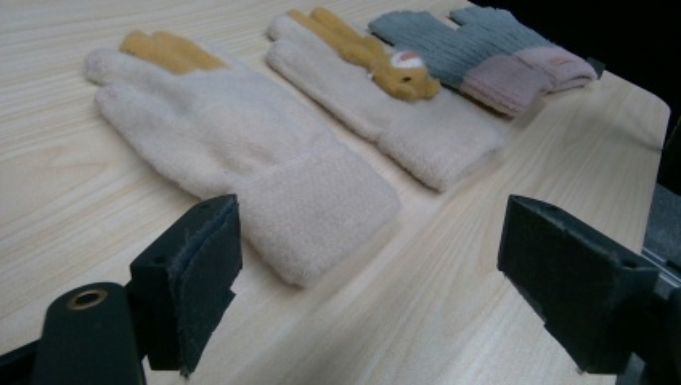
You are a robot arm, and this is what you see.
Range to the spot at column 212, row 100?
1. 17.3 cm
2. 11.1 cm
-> 1
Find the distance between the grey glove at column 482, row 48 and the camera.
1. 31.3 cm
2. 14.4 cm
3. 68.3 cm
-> 1
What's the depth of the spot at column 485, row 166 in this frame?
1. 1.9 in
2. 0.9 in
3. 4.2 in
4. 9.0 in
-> 4
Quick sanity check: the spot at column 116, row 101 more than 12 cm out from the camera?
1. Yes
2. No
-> 1
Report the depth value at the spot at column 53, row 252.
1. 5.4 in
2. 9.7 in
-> 1
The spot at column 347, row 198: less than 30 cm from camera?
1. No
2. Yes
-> 2
